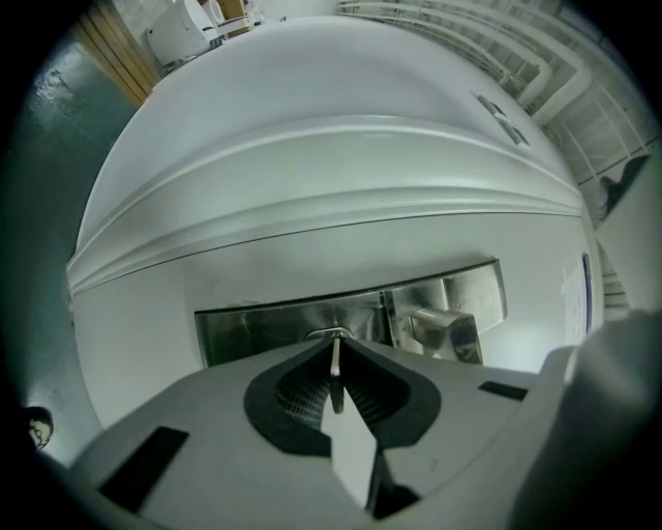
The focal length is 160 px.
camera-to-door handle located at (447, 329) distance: 2.8 inches
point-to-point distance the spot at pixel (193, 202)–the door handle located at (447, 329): 9.4 inches
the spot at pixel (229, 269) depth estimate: 5.0 inches
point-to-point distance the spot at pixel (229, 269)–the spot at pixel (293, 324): 3.0 inches
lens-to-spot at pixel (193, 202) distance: 5.0 inches
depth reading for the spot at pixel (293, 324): 4.5 inches
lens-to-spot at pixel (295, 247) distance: 5.1 inches
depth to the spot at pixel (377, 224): 5.4 inches
